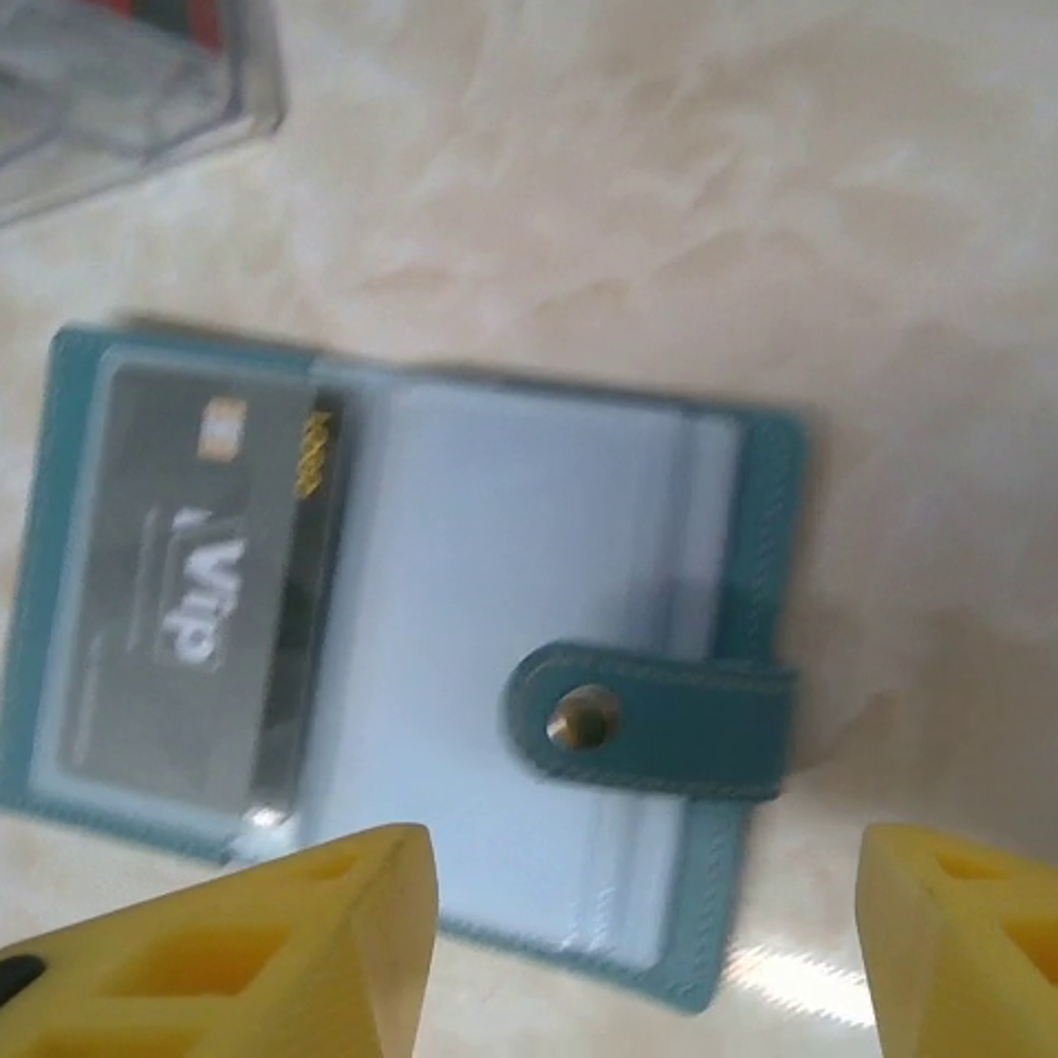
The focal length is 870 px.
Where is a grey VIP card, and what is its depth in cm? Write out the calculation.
Location: (203, 486)
Edge pixels: (173, 798), (229, 372)
Apparent span = √((229 - 173)² + (798 - 372)²) = 430 px
Actual span ≈ 8.6 cm
Depth = focal length · actual span / apparent span = 870 · 8.6 / 430 = 17.4 cm
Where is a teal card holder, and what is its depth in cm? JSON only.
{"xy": [613, 710], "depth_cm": 13.2}
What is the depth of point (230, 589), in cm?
17.1
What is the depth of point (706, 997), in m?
0.15
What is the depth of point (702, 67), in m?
0.16
